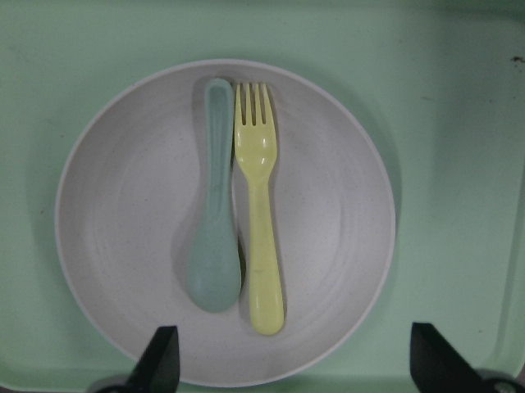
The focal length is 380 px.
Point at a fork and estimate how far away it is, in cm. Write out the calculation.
Pixel: (256, 141)
Edge pixels: (253, 92), (263, 334)
Size in pixels = √((263 − 253)² + (334 − 92)²) = 242 px
Physical size ≈ 15.5 cm
Depth = focal length × physical size ÷ size in pixels = 380 × 15.5 ÷ 242 = 24.3 cm
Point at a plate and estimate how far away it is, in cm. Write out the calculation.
Pixel: (130, 198)
Edge pixels: (72, 151), (379, 292)
Size in pixels = √((379 − 72)² + (292 − 151)²) = 338 px
Physical size ≈ 19.7 cm
Depth = focal length × physical size ÷ size in pixels = 380 × 19.7 ÷ 338 = 22.1 cm
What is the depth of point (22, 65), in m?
0.225
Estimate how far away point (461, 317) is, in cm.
26.3
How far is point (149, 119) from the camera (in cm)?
22.6
